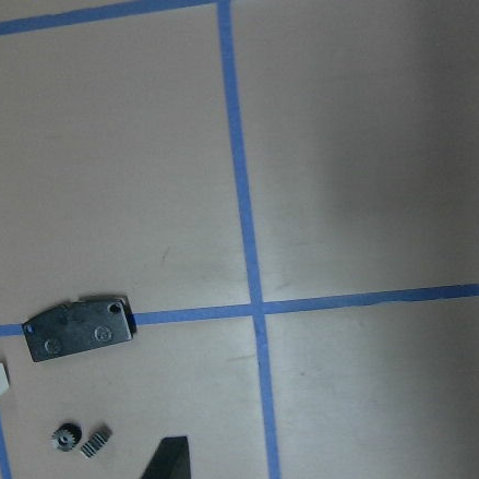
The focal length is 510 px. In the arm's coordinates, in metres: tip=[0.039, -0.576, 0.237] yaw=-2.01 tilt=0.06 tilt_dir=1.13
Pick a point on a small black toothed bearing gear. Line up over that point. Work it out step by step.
Small black toothed bearing gear: at (64, 439)
Where the gripper would land: (338, 300)
Error right in the picture ≈ -0.236 m
Error up in the picture ≈ -0.120 m
Picture right, in the arm's axes = (cos(yaw), sin(yaw)) = (cos(-2.01), sin(-2.01)) = (-0.425, -0.905)
Picture up, in the arm's axes = (-sin(yaw), cos(yaw)) = (0.905, -0.425)
Move = error right × picture right + error up × picture up = -0.236 × (-0.425, -0.905) + (-0.120) × (0.905, -0.425) = (-0.008, 0.265) m
Target = tip + move = (0.039, -0.576) + (-0.008, 0.265) = (0.031, -0.311) m
Length of the move = √((-0.008)² + 0.265²) = 0.265 m
Lined up before the move (within 0.02 m)? 0.265 ≥ 0.02, so no
